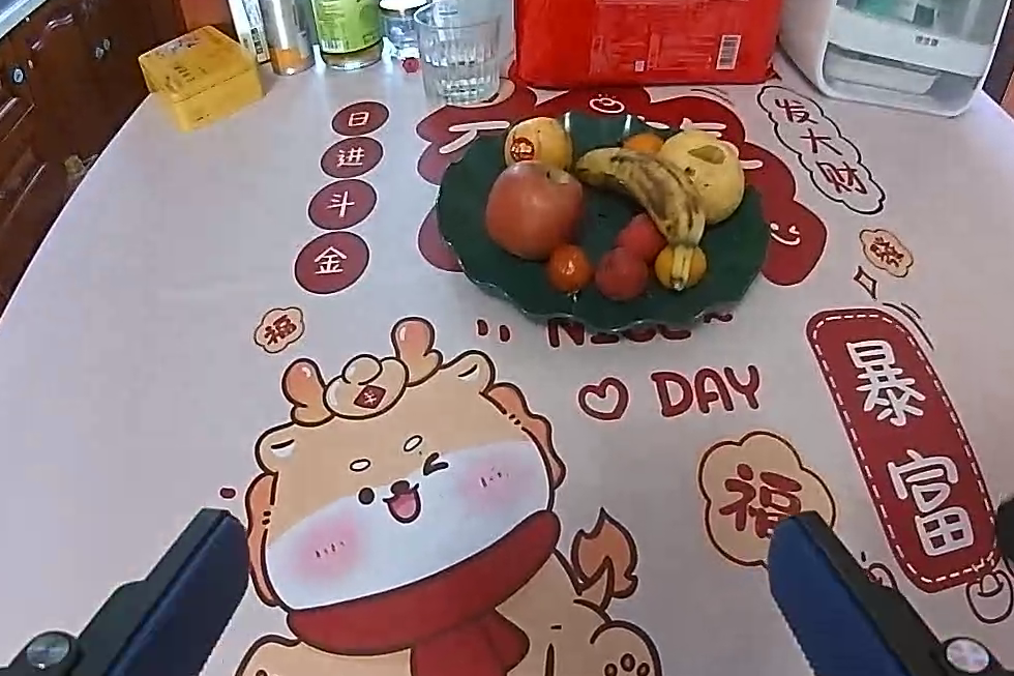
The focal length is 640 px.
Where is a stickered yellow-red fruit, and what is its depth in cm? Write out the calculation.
Position in the image: (538, 142)
Opposite edges: (504, 144), (571, 144)
Size in pixels = 571 − 504 = 67 px
Actual size ≈ 5.0 cm
Distance = focal length × actual size / size in pixels = 640 × 5.0 / 67 = 47.8 cm
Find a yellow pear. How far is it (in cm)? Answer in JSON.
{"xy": [701, 170], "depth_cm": 41.7}
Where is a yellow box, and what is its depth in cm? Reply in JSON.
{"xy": [199, 78], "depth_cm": 56.7}
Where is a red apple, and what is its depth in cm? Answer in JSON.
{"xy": [535, 209], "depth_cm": 39.8}
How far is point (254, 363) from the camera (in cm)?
38.9
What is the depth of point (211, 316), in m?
0.416
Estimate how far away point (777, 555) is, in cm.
10.7
